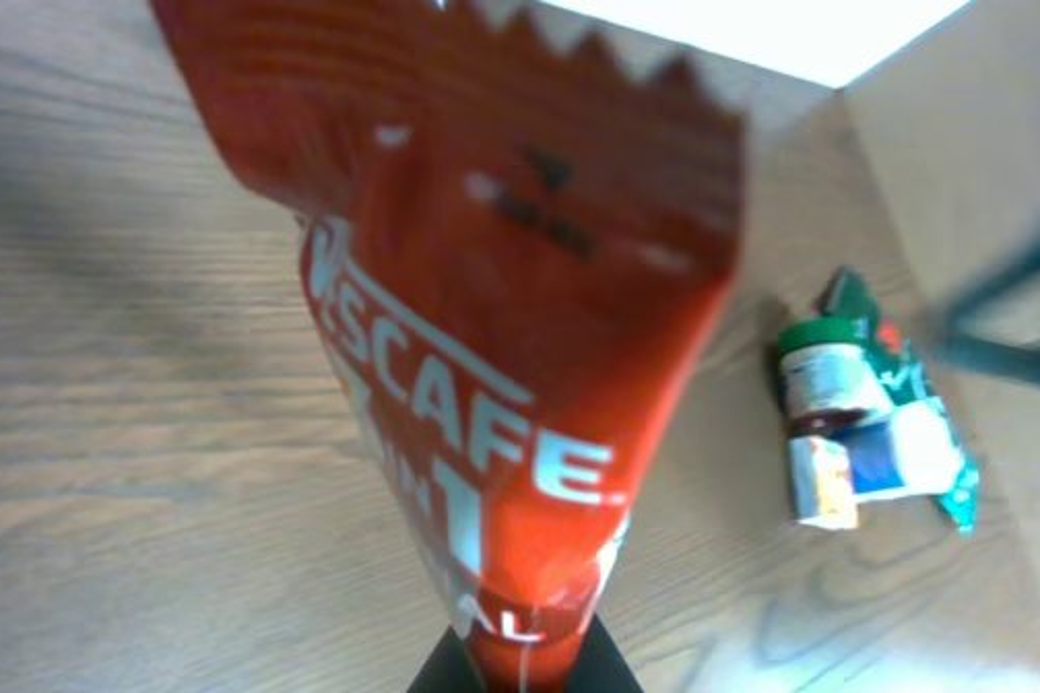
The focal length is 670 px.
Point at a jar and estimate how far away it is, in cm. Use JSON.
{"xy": [836, 399], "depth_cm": 55.8}
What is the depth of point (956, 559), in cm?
72.8
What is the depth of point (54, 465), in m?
0.276
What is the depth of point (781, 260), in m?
0.692
